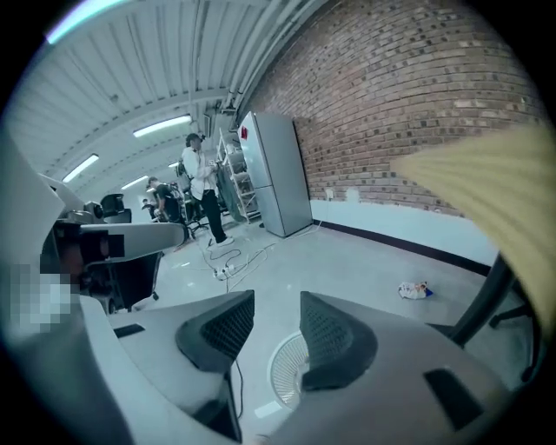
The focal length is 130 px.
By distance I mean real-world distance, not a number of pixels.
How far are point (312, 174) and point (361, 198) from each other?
2.324 feet

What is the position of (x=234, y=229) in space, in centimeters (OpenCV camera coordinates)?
(-88.0, 4.5, 261.6)

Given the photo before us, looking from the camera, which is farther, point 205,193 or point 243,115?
point 243,115

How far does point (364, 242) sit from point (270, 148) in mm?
1407

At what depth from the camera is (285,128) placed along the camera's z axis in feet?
4.52

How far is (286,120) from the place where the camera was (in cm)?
136.0

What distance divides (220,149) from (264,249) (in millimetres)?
2697

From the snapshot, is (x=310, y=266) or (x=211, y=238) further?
(x=211, y=238)

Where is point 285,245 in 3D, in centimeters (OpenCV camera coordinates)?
(8.7, 21.9, 151.8)

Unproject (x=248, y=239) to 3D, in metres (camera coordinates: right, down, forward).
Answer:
(-0.451, 0.191, 1.944)

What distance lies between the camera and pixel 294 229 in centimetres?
172.4

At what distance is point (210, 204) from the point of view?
5.935ft

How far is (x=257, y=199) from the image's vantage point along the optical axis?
1.86 m

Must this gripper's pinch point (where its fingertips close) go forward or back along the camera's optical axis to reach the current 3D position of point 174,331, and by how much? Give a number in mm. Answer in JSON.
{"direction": "back", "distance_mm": 68}

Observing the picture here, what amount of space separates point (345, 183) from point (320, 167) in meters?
0.38

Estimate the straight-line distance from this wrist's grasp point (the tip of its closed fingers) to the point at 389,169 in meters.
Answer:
1.27

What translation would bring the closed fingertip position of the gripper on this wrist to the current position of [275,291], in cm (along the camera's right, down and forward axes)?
(-0.8, 42.2, 79.9)

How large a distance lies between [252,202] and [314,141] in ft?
6.09

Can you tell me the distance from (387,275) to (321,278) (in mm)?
480

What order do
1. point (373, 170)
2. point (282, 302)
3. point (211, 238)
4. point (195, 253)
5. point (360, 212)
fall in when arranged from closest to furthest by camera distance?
point (282, 302)
point (373, 170)
point (360, 212)
point (195, 253)
point (211, 238)

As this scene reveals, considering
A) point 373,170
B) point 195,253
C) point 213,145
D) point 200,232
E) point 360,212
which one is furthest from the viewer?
point 213,145

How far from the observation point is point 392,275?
2.348ft

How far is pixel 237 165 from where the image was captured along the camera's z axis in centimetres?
262.5

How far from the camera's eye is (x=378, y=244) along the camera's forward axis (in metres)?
1.06

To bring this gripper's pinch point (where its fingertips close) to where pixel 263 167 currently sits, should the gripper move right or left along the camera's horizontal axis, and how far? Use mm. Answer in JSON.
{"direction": "left", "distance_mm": 151}

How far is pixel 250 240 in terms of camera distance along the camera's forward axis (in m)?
1.90
